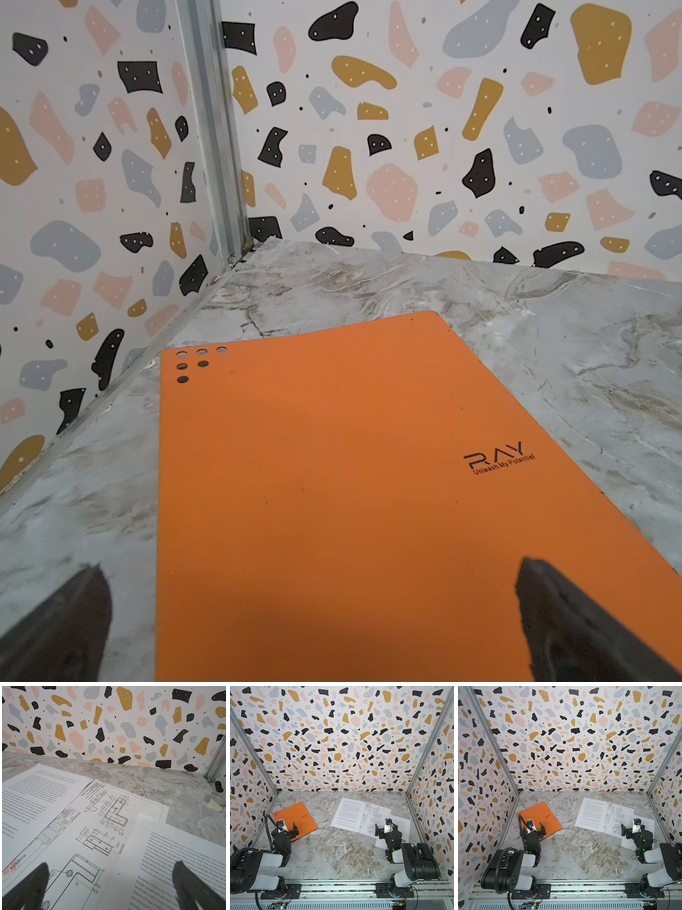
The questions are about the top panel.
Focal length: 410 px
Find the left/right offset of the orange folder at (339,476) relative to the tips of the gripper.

1.7 cm to the right

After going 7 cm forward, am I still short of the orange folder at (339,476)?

Yes

